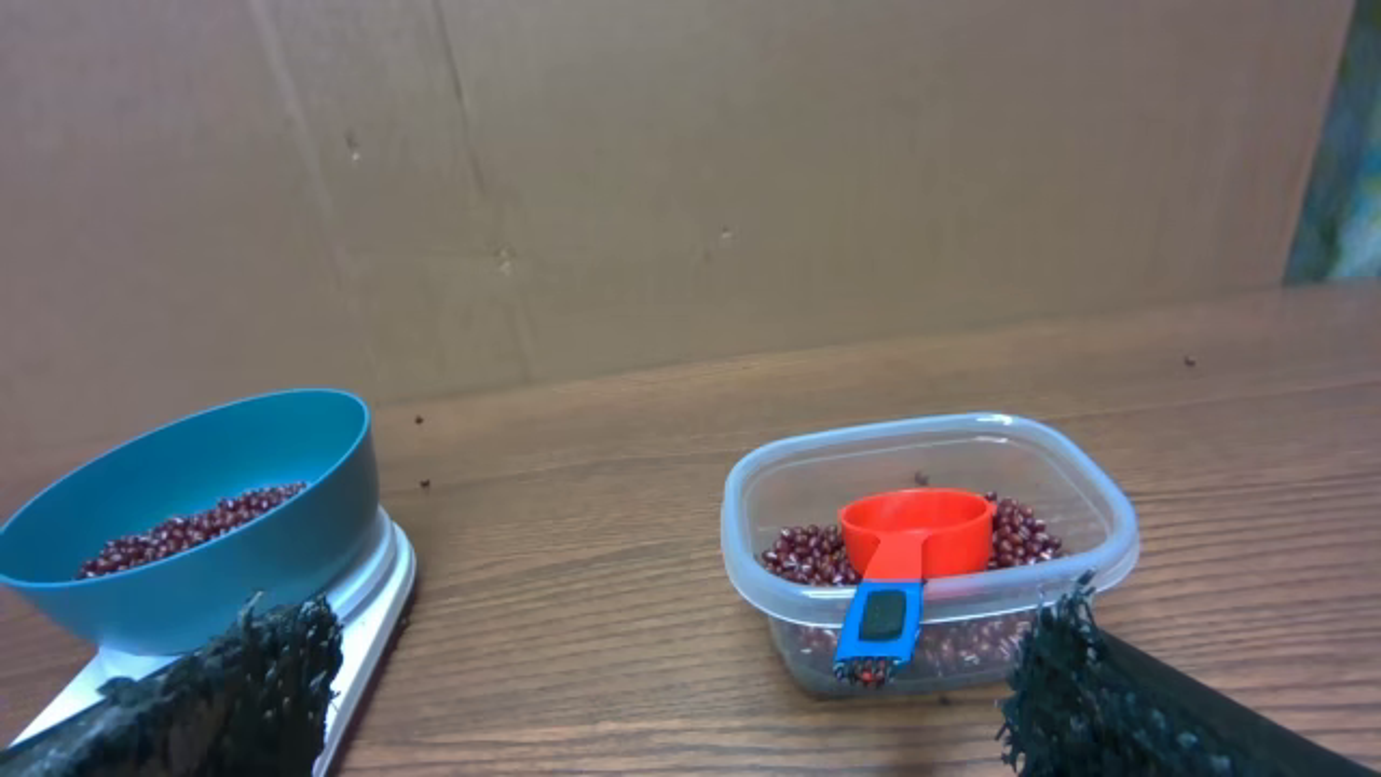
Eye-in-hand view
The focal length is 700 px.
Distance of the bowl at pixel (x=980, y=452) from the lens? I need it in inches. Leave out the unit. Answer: 13.3
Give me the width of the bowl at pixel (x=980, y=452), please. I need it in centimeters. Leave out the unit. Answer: 15.1
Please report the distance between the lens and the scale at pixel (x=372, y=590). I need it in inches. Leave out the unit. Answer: 14.2
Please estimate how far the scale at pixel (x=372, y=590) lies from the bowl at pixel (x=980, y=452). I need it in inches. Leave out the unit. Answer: 12.4
